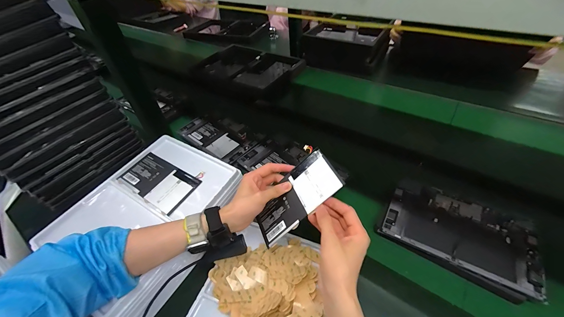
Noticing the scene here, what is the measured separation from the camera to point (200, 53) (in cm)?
142.7

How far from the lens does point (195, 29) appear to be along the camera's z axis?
4.907ft

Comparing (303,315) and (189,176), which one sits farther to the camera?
(189,176)

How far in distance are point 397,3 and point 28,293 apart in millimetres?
488

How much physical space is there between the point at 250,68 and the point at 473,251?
0.967 metres

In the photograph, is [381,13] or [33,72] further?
[33,72]

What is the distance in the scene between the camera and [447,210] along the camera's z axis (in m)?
0.507

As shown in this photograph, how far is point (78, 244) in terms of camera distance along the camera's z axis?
349 mm

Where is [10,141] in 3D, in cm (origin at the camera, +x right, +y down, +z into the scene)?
(-54.4, -3.5, 48.5)

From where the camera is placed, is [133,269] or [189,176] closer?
[133,269]

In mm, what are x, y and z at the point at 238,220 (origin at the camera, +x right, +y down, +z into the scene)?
(-72, 104, 403)

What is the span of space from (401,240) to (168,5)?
2.081 meters

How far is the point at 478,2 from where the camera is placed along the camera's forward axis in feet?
0.543

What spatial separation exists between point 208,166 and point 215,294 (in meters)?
0.250

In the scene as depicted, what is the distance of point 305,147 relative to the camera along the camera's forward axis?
44.5 centimetres

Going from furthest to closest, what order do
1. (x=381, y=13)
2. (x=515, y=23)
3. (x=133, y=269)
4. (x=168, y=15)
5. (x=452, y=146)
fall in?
1. (x=168, y=15)
2. (x=452, y=146)
3. (x=133, y=269)
4. (x=381, y=13)
5. (x=515, y=23)

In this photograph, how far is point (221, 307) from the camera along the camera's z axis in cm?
41.6

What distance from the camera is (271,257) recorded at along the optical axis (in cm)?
45.5

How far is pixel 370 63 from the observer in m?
0.978

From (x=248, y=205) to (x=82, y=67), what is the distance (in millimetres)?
487

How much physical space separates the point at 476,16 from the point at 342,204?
0.899 ft

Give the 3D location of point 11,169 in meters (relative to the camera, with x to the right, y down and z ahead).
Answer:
(-0.554, 0.023, 0.495)

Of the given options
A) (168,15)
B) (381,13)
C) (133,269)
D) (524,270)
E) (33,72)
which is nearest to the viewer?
(381,13)
